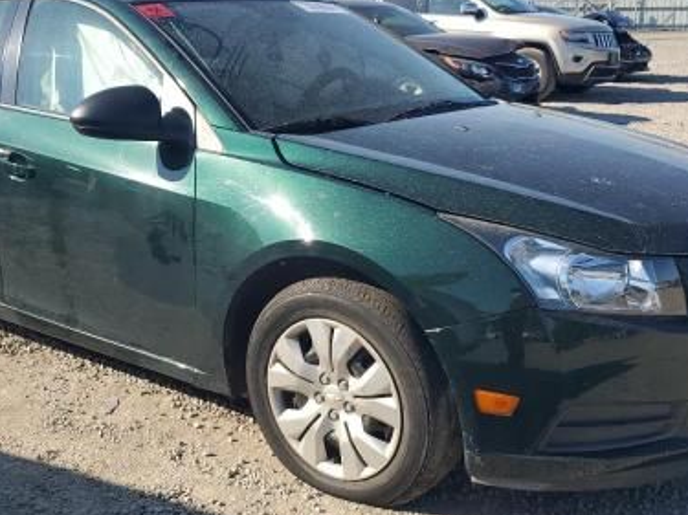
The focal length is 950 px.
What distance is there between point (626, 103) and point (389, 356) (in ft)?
39.3

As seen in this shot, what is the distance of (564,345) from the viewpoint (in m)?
2.75

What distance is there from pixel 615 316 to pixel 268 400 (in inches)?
46.8

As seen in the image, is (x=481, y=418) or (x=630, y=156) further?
(x=630, y=156)

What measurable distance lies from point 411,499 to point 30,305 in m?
1.85

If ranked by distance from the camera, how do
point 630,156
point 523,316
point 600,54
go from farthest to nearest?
point 600,54 → point 630,156 → point 523,316

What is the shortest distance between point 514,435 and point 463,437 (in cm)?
17

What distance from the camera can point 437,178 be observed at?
300 cm

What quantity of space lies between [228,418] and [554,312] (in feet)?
5.12

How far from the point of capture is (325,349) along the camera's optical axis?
121 inches

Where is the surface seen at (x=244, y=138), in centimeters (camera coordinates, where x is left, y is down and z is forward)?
(34, -41, 328)

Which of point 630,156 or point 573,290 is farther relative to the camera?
point 630,156

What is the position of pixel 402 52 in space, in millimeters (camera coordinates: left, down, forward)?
(-273, -959, 4462)

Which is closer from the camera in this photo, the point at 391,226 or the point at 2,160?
the point at 391,226

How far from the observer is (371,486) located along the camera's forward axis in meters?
3.08

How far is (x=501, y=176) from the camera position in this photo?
3.06 m

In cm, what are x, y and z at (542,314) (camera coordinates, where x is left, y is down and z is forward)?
(-57, 16, 276)

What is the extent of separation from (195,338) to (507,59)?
31.2 ft

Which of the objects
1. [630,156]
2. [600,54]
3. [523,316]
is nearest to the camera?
[523,316]

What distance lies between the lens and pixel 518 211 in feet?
9.43

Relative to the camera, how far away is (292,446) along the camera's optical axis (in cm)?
323

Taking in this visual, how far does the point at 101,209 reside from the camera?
3.53m

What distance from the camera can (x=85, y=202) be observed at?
3574 mm
